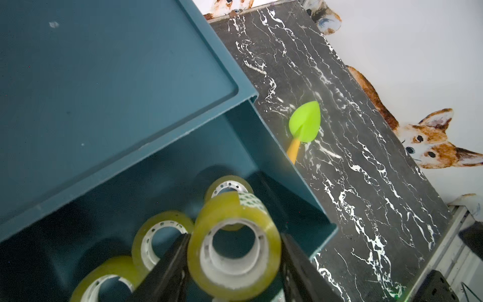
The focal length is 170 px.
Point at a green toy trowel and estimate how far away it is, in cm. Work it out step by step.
Location: (304, 123)
Opposite edges: (290, 131), (317, 133)
Apparent size = sqrt((317 - 290)**2 + (133 - 131)**2) = 27 px
Real size ~ 6.3 cm
Depth = focal length * real size / apparent size = 170 * 6.3 / 27 = 39.7 cm
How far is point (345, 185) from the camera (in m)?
0.382
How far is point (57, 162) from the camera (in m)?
0.086
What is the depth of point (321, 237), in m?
0.122
